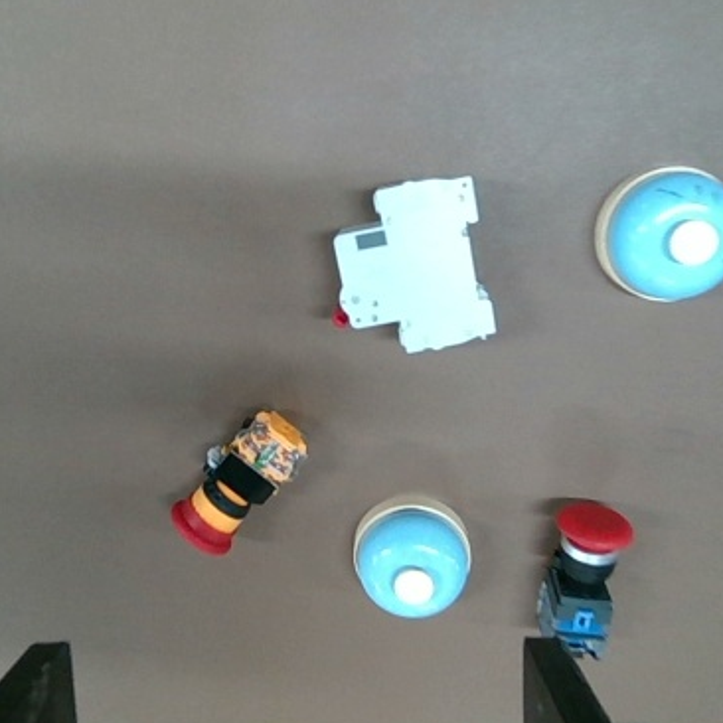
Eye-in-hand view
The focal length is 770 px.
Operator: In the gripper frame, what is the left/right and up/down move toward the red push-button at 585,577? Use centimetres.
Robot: right 13.4 centimeters and down 6.9 centimeters
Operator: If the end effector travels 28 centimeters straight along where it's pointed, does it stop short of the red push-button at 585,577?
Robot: no
